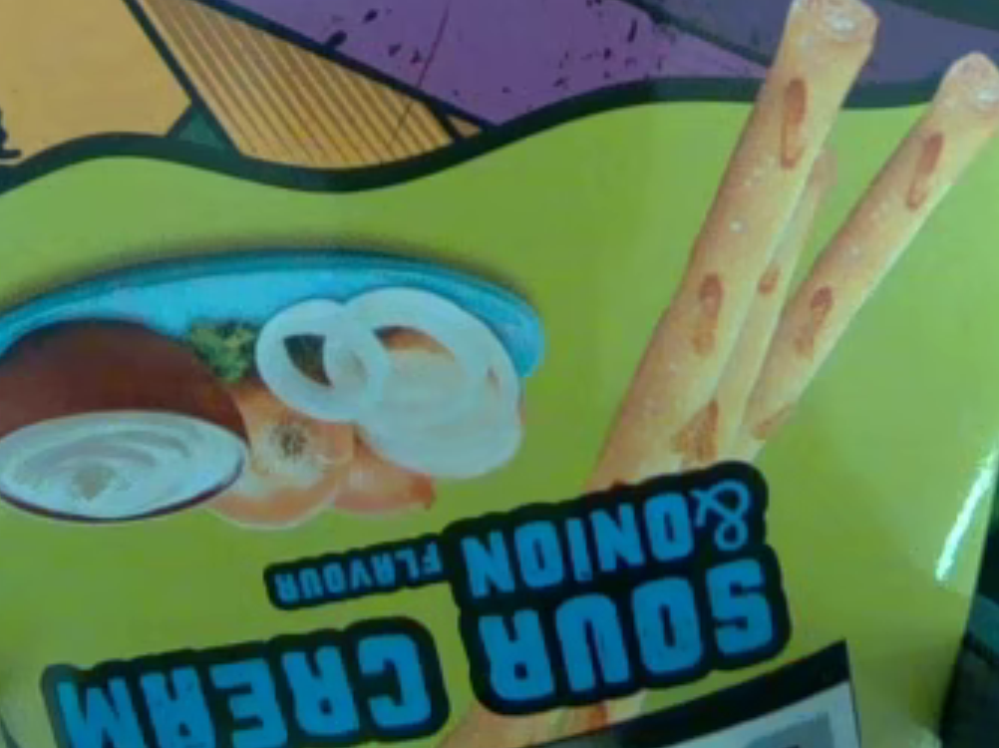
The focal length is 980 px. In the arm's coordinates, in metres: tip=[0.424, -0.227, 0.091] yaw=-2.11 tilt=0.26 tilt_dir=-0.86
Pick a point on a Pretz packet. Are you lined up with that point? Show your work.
Pretz packet: at (486, 49)
Spot straight below the gripper: (430, 590)
Error right in the picture ≈ 0.002 m
Error up in the picture ≈ 0.053 m
Picture right, in the arm's axes = (cos(yaw), sin(yaw)) = (cos(-2.11), sin(-2.11)) = (-0.513, -0.858)
Picture up, in the arm's axes = (-sin(yaw), cos(yaw)) = (0.858, -0.513)
Move = error right · picture right + error up · picture up = 0.002 · (-0.513, -0.858) + 0.053 · (0.858, -0.513) = (0.044, -0.029) m
Target = tip + move = (0.424, -0.227) + (0.044, -0.029) = (0.468, -0.256) m
Length of the move = √(0.044² + (-0.029)²) = 0.053 m
Lined up (within 0.02 m)? 0.053 ≥ 0.02, so no
